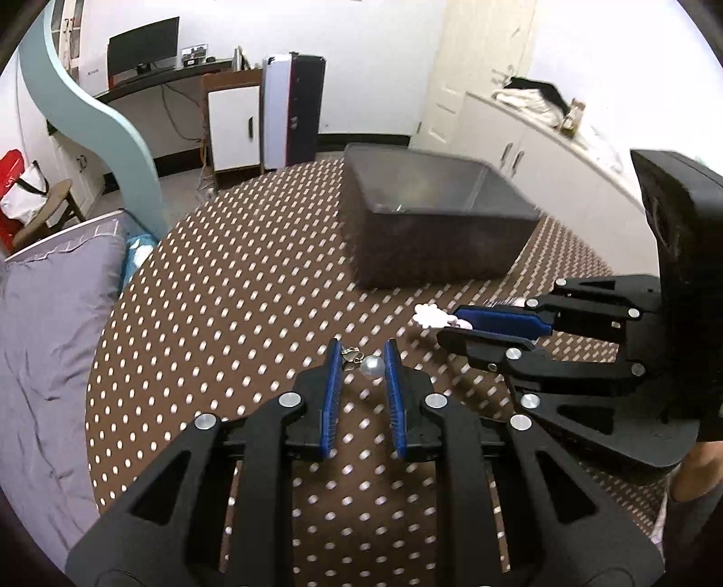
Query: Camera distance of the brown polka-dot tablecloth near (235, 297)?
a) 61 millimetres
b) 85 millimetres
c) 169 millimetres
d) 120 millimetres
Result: c
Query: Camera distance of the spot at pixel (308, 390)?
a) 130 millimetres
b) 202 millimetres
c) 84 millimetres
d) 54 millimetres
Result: c
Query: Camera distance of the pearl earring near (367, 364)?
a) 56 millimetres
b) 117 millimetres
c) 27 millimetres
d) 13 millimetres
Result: b
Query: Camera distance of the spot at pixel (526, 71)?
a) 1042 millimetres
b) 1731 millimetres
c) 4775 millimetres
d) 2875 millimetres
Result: a
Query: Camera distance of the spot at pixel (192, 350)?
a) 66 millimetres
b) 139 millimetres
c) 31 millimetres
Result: b
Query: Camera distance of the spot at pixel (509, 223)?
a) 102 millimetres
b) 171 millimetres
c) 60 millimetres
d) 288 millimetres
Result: b
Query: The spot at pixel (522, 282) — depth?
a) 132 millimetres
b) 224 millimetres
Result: b
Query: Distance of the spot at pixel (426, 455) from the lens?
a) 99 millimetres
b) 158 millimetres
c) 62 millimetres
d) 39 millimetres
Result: c
